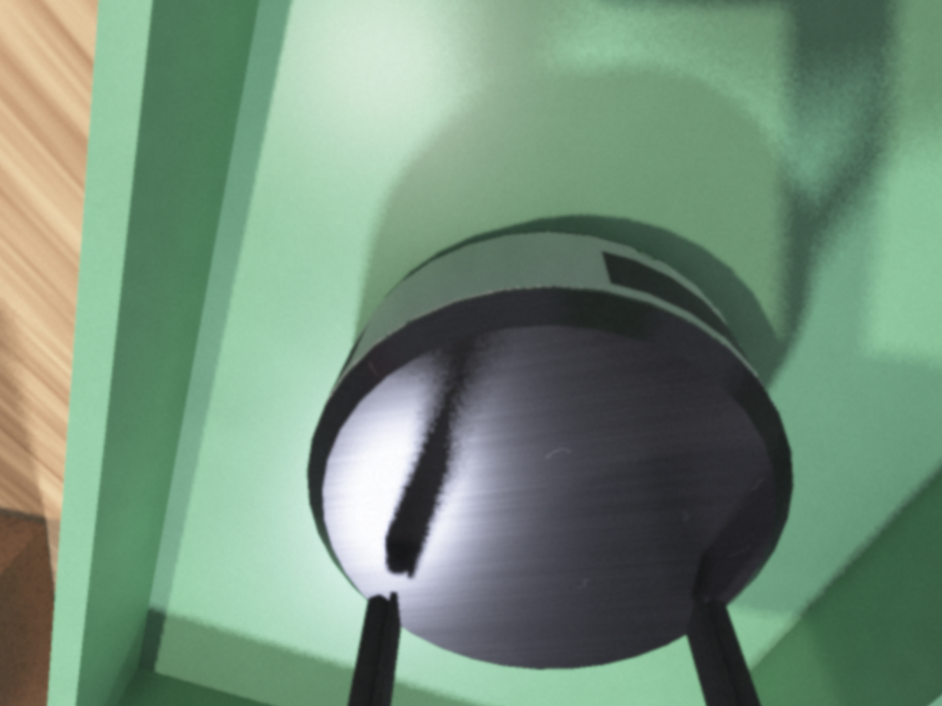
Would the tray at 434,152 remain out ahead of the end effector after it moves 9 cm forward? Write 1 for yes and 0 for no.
0
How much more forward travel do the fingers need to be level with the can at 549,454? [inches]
The can at 549,454 is 0.3 in ahead.
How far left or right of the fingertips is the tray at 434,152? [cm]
About 2.1 cm to the left, I think.
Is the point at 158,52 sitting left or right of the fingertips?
My answer: left.
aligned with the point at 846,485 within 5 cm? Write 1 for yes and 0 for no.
0
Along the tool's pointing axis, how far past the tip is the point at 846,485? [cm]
Something like 3.8 cm.
